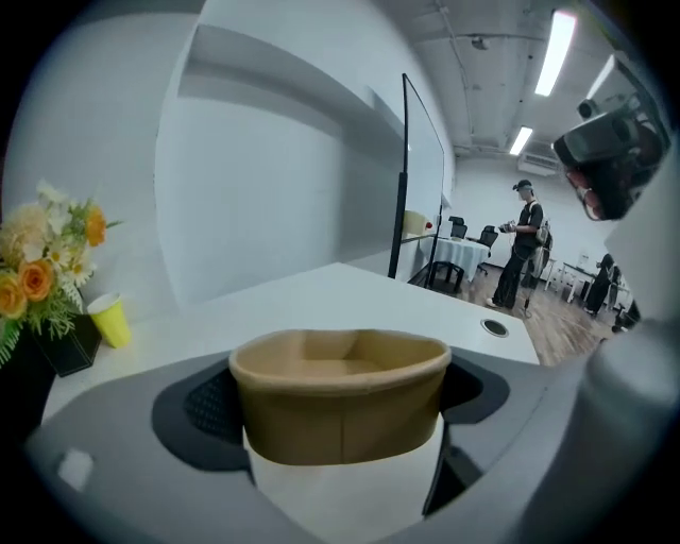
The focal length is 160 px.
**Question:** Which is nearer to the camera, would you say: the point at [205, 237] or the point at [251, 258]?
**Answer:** the point at [205, 237]

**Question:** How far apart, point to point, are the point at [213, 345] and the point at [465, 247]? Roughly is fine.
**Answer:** 226cm

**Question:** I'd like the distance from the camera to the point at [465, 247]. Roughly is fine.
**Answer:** 163cm

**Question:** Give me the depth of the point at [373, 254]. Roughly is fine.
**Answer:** 119cm

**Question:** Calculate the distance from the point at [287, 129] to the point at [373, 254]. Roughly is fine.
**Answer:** 94cm

